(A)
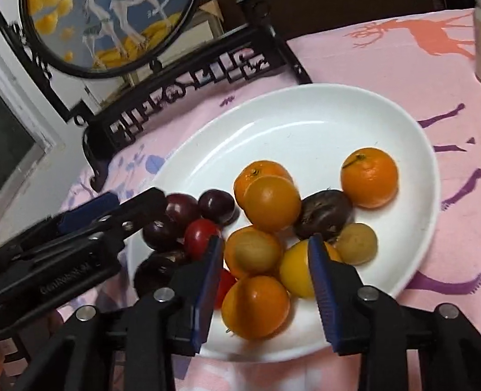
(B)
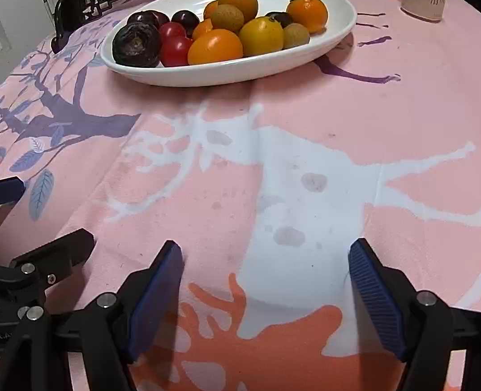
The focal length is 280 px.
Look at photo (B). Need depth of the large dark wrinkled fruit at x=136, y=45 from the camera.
7.1 inches
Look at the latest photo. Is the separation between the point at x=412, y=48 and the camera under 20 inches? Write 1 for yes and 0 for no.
1
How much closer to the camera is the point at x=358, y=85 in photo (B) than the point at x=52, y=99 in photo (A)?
7.9 inches
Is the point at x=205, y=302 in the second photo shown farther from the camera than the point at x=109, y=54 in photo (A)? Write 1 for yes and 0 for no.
0
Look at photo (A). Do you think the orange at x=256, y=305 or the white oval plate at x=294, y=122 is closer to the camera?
the orange
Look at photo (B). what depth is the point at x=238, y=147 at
6.5 inches
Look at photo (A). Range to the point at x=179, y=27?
13.2 inches
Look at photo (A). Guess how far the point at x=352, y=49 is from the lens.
13.3 inches
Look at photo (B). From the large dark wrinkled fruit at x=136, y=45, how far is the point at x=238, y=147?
4.7 inches
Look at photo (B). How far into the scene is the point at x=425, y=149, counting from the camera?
5.6 inches
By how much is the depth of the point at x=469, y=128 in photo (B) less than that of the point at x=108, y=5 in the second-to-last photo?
6.0 inches
